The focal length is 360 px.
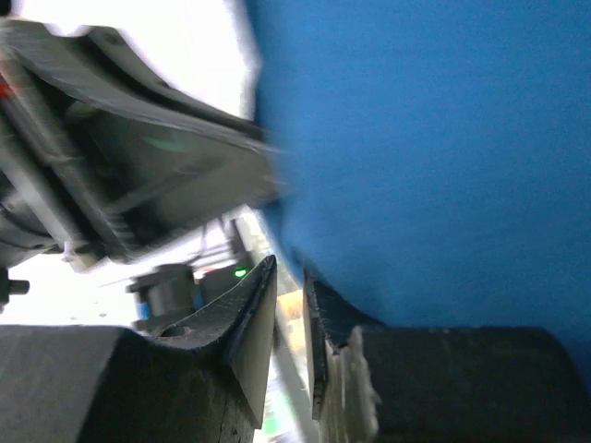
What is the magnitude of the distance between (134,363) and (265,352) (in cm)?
7.5

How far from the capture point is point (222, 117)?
0.474ft

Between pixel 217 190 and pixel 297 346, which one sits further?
pixel 297 346

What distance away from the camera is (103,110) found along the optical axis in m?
0.135

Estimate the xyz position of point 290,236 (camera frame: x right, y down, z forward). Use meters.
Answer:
(-0.005, 0.006, 0.139)

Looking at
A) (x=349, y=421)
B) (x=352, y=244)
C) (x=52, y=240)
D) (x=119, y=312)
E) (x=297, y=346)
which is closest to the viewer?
(x=349, y=421)

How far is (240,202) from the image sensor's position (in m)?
0.147

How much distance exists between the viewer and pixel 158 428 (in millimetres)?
40

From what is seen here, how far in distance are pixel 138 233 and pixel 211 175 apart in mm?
40

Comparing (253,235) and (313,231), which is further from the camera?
(253,235)

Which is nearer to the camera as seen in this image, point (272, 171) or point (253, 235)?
point (272, 171)

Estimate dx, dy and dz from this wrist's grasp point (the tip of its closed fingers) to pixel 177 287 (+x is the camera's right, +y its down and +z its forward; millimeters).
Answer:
(-148, 64, 293)

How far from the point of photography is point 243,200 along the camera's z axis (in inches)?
5.77

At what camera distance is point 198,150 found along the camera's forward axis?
14.1 cm

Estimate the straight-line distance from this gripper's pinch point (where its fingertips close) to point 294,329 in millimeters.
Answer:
208

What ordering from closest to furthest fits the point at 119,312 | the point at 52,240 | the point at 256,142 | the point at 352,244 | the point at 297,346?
the point at 352,244 → the point at 256,142 → the point at 52,240 → the point at 297,346 → the point at 119,312

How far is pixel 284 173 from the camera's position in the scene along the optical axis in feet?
0.442

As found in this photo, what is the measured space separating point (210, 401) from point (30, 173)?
0.129 meters

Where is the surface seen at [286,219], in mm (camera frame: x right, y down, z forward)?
(-6, 0, 141)

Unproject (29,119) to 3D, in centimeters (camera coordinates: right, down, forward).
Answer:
(-10.4, -3.8, 13.6)

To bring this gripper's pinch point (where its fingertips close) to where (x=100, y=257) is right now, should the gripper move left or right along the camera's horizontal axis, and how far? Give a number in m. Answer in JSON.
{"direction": "left", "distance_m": 0.078}

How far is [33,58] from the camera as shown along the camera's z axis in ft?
0.417

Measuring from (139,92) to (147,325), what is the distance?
0.342m

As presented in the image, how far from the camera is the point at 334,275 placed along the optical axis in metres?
0.126

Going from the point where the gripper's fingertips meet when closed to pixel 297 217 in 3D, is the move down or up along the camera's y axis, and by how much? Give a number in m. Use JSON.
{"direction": "up", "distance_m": 0.019}
